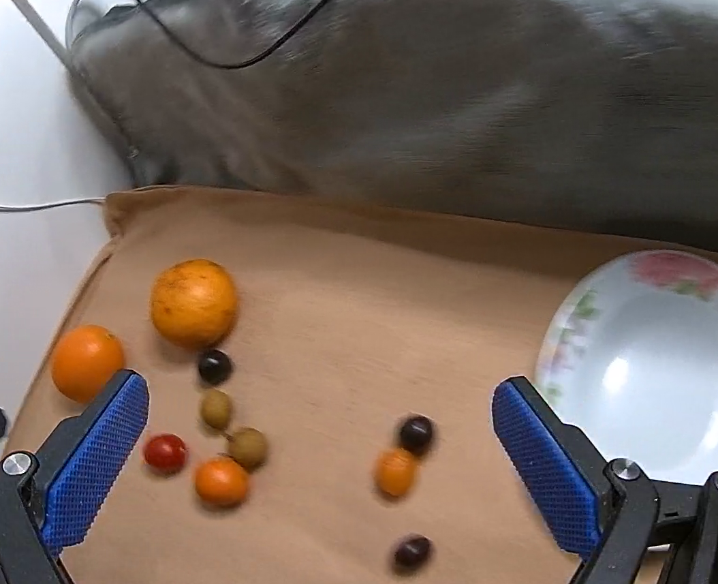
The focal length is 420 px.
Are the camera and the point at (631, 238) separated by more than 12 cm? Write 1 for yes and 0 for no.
1

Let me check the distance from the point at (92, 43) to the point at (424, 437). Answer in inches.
It's about 16.0 in.

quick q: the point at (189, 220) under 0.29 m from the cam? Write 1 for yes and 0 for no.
0

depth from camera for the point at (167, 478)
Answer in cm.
The point at (167, 478) sits about 28.0 cm away.

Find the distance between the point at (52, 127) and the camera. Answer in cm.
Around 30.7 cm.

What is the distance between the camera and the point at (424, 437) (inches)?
It's roughly 9.4 in from the lens.

